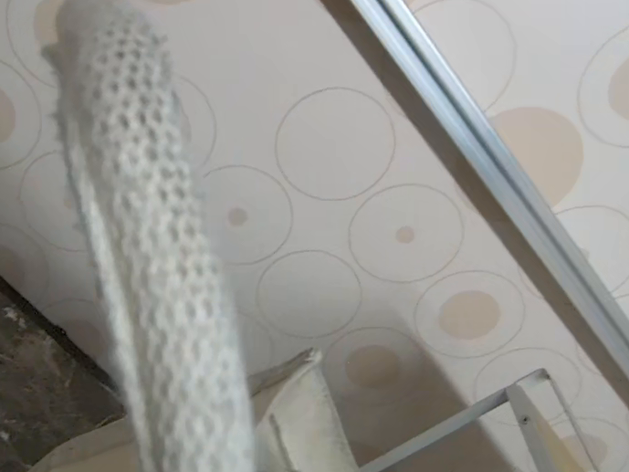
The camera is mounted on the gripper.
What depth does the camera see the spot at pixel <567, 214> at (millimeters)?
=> About 604mm
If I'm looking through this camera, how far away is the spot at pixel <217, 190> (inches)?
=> About 22.3in
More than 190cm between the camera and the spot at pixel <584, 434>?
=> No
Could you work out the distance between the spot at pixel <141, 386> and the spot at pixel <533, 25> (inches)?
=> About 19.9in
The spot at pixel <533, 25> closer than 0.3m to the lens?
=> No
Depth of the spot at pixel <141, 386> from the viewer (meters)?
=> About 0.074m
